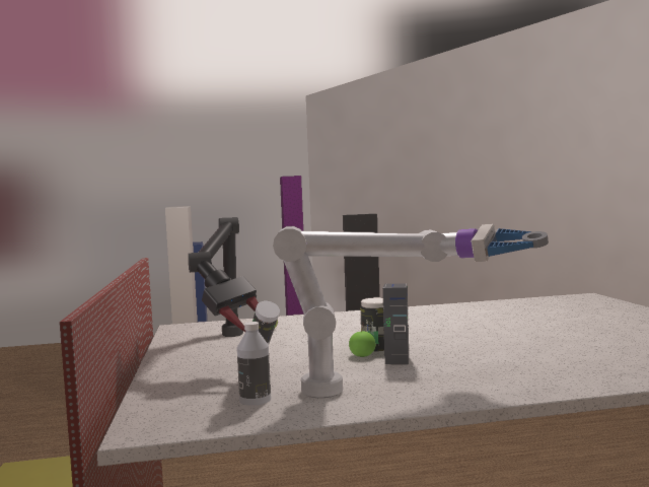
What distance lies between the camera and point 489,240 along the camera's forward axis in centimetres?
134.0

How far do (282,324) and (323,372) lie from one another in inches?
29.31

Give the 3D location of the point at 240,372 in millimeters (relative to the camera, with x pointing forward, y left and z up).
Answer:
(1254, 181, -280)

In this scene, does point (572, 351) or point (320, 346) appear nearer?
point (320, 346)

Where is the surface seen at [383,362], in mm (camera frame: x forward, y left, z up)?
(1522, -156, -314)

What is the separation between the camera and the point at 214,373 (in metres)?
1.483

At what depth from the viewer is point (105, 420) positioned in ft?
4.088

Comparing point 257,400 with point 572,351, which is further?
point 572,351

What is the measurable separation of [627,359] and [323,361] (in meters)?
0.791

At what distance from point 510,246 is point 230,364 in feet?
2.584

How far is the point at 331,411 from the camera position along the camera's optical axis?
1.198m

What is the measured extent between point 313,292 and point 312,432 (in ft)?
0.988

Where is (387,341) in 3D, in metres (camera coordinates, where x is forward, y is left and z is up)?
(1.499, -0.164, -0.254)

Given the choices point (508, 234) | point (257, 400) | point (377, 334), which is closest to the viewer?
point (257, 400)

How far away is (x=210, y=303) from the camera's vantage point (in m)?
1.448

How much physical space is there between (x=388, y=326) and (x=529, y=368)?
0.359m

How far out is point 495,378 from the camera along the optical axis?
1360mm

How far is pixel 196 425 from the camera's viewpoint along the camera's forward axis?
1151 millimetres

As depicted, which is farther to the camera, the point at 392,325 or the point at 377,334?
the point at 377,334

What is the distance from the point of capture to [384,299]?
1.490 meters

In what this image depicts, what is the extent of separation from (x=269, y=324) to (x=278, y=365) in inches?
8.13

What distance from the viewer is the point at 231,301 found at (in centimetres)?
146.2

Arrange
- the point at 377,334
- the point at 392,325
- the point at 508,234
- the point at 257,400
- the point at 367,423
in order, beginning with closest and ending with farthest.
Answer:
the point at 367,423
the point at 257,400
the point at 508,234
the point at 392,325
the point at 377,334
